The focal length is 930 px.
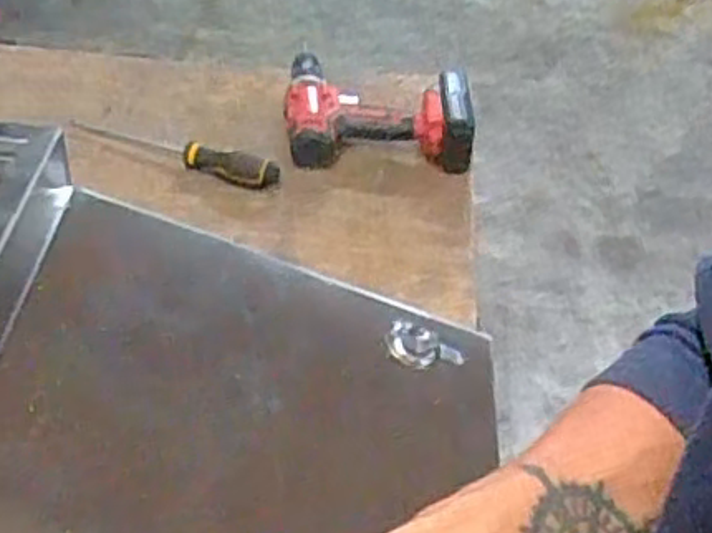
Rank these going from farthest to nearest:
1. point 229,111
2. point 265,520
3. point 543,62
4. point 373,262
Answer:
point 543,62 > point 229,111 > point 373,262 > point 265,520

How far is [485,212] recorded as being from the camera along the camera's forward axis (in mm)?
2047

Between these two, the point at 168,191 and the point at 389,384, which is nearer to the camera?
the point at 389,384

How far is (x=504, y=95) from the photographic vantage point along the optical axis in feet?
7.798

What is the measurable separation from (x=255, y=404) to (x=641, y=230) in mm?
1602

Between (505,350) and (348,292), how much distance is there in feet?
3.756

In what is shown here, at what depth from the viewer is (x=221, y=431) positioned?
0.626 metres

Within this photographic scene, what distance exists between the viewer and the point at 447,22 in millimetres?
2600

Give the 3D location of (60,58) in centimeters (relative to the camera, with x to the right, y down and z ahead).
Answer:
(-34.8, -24.6, 109.3)

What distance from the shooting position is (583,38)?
8.615 ft

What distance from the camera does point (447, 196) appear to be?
0.993 meters

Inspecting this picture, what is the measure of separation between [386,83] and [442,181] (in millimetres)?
177

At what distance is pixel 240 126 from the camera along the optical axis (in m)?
1.047

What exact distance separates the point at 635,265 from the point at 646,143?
0.482 meters

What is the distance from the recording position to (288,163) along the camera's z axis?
0.992 metres

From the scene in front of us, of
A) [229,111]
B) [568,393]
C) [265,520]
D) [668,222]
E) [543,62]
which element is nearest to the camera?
[265,520]

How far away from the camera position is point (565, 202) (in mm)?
2116

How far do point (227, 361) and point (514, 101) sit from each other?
185.9 centimetres

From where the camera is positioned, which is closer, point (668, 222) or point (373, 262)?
point (373, 262)

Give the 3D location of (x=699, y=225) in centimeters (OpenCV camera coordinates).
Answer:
(77.7, -9.3, 208.6)

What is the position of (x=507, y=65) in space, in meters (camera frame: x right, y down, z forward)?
(0.412, -0.546, 2.493)

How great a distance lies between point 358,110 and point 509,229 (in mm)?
1062
